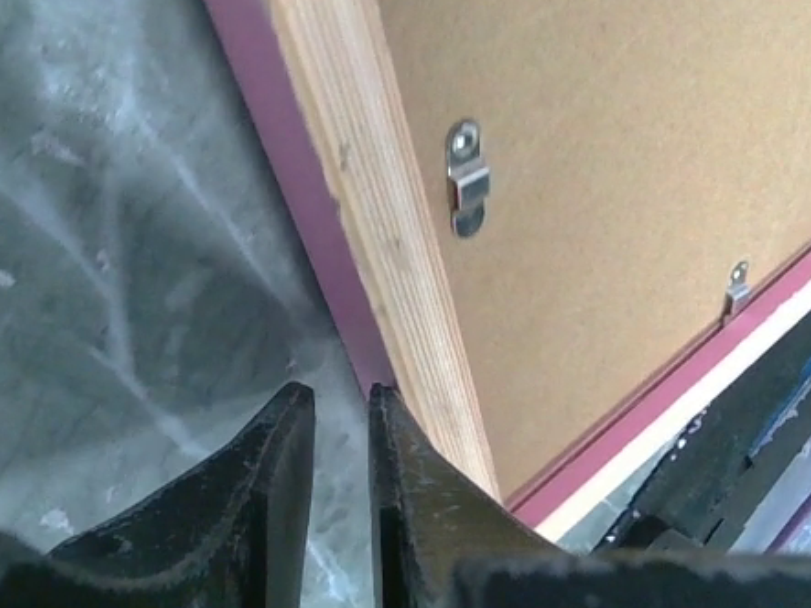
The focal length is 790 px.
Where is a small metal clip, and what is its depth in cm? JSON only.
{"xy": [467, 165], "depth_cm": 15.0}
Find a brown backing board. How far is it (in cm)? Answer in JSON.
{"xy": [711, 32], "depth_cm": 17.6}
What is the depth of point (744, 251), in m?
0.234
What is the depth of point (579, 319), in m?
0.197
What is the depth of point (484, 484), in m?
0.191
